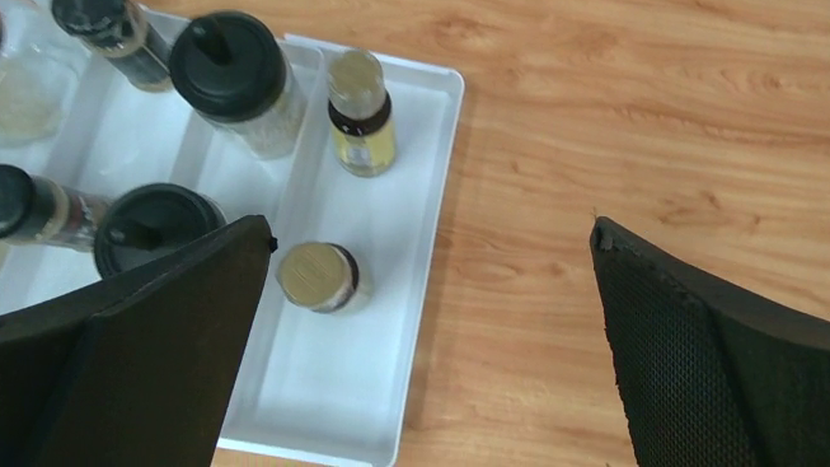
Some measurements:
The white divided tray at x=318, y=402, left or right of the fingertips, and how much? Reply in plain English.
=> 0.081m left, more or less.
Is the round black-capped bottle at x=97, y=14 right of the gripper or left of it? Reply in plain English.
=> Confirmed: left.
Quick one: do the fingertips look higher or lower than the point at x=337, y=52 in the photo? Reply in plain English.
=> The fingertips are lower in the photo.
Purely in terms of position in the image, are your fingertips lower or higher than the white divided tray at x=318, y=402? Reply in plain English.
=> In the image, the fingertips appear higher than the white divided tray at x=318, y=402.
